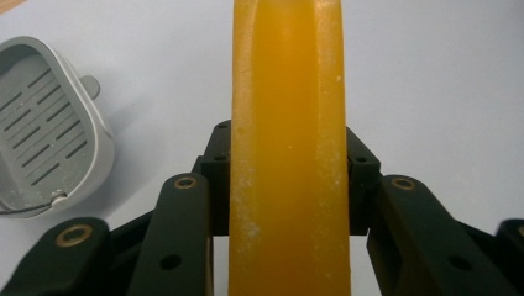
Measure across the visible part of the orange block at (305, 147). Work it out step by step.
Actual size ≈ 3.2 cm
Edges: (231, 147), (345, 147)
Size in the image = 345 - 231 = 114 px
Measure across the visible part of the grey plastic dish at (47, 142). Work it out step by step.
Actual size ≈ 10.8 cm
Edges: (57, 53), (57, 211)
Size in the image = 211 - 53 = 158 px
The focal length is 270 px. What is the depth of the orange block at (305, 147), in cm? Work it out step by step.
Distance from the camera = focal length × actual size / size in the image = 270 × 3.2 / 114 = 7.6 cm
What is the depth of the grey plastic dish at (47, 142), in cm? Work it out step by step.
Distance from the camera = focal length × actual size / size in the image = 270 × 10.8 / 158 = 18.5 cm
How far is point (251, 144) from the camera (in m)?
0.075
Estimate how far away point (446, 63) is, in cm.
25.8
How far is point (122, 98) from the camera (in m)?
0.234
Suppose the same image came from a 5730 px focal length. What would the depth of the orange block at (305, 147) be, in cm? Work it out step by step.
Distance from the camera = focal length × actual size / size in the image = 5730 × 3.2 / 114 = 160.8 cm
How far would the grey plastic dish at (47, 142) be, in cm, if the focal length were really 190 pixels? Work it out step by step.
Distance from the camera = focal length × actual size / size in the image = 190 × 10.8 / 158 = 13.0 cm
